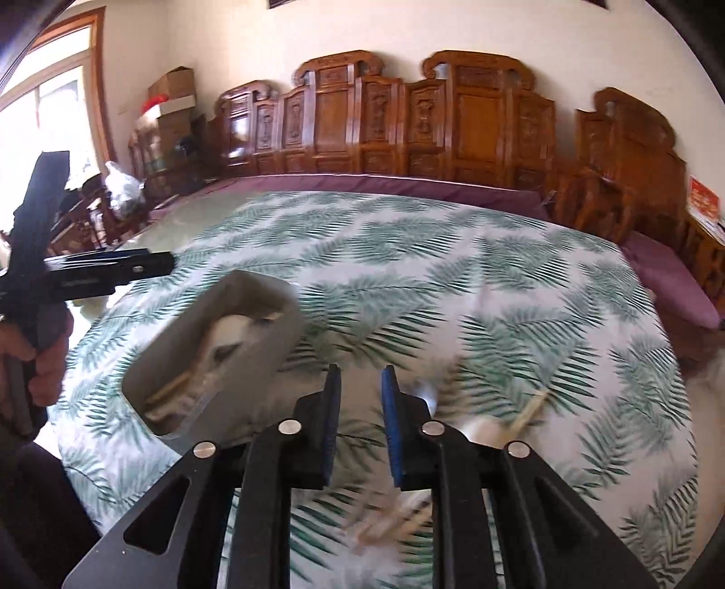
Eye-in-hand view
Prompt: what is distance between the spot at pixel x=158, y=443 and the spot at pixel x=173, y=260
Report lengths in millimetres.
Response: ~181 millimetres

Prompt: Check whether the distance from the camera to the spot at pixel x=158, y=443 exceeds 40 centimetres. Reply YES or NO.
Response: NO

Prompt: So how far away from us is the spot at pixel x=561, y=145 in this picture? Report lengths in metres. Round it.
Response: ~0.82 metres

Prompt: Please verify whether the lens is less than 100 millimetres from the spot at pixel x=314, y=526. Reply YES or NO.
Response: NO

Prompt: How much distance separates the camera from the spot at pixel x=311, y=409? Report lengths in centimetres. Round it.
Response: ~9 centimetres

